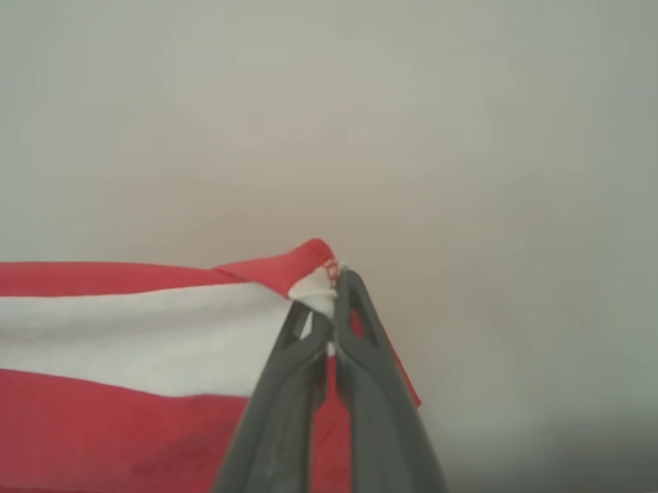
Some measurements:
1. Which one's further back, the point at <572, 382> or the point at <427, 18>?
The point at <572, 382>
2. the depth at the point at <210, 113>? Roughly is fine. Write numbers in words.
Thirty centimetres
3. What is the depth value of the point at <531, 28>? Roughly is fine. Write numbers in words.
Twenty-three centimetres
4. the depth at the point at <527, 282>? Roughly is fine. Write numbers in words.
Thirty-one centimetres
